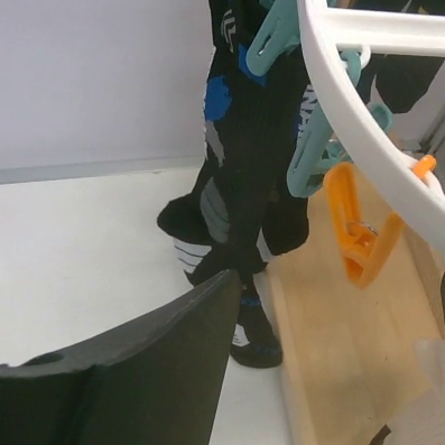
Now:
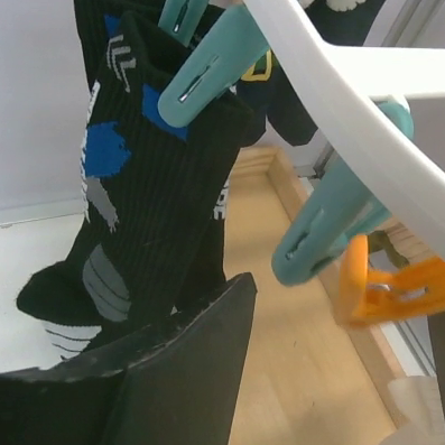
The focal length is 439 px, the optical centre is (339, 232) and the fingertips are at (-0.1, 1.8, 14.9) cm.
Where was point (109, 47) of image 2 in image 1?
[223, 19]
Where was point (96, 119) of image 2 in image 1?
[212, 74]
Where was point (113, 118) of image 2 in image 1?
[222, 73]
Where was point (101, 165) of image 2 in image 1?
[214, 111]
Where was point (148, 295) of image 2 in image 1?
[241, 217]
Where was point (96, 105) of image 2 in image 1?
[213, 64]
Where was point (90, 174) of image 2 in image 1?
[207, 118]
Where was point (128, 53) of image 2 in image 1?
[233, 22]
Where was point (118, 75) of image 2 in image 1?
[226, 39]
